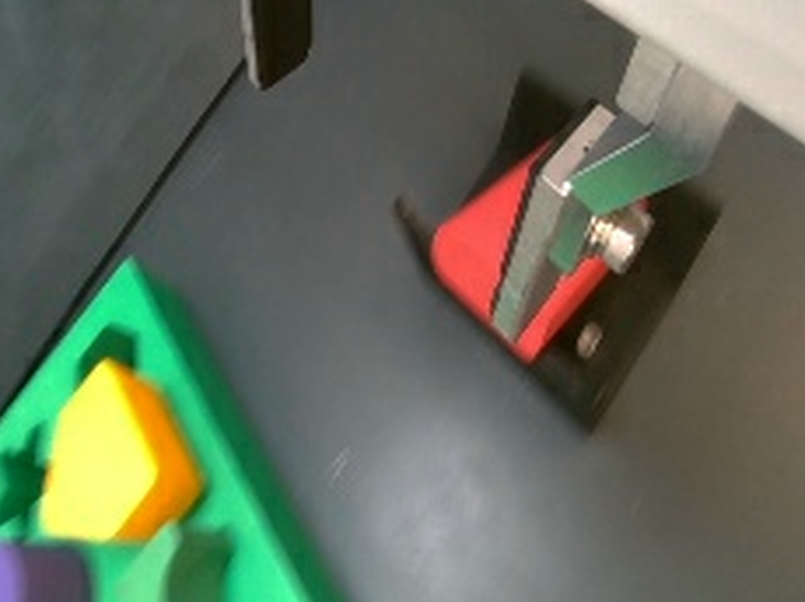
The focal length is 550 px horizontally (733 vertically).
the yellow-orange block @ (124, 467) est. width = 7 centimeters.
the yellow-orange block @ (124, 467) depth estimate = 26 centimeters.
